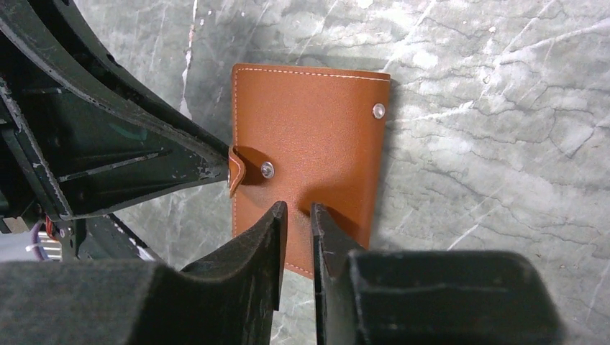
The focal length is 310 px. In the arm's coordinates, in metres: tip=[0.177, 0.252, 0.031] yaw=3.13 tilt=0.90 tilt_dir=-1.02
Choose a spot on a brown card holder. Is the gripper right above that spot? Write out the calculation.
Brown card holder: pixel (310, 125)
Going straight down, the gripper lands at: (305, 207)
Offset right in the image ≈ 0.005 m
Offset up in the image ≈ 0.040 m
Image right, in the arm's axes = (cos(yaw), sin(yaw)) = (cos(3.13), sin(3.13)) = (-1.000, 0.012)
Image up, in the arm's axes = (-sin(yaw), cos(yaw)) = (-0.012, -1.000)
Move = offset right × image right + offset up × image up = 0.005 × (-1.000, 0.012) + 0.040 × (-0.012, -1.000) = (-0.005, -0.040) m
Target = tip + move = (0.177, 0.252) + (-0.005, -0.040) = (0.172, 0.212) m
Distance to move = √((-0.005)² + (-0.040)²) = 0.040 m
Lined up (within 0.02 m)? 0.040 ≥ 0.02, so no
